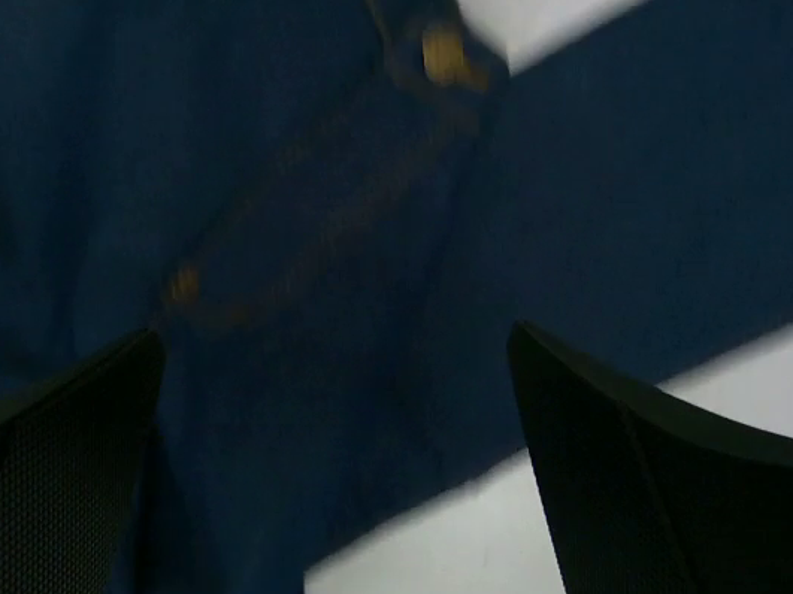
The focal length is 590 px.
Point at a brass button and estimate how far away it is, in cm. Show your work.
Position in the image: (448, 69)
Edges: (455, 30), (455, 84)
Apparent size = 84 - 30 = 54 px
Physical size ≈ 2.5 cm
Distance from the camera = focal length · physical size / apparent size = 590 · 2.5 / 54 = 27.3 cm
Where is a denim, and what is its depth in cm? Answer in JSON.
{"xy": [187, 133], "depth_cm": 30.3}
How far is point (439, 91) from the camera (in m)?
0.280
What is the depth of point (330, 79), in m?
0.289
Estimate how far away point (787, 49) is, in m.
0.251
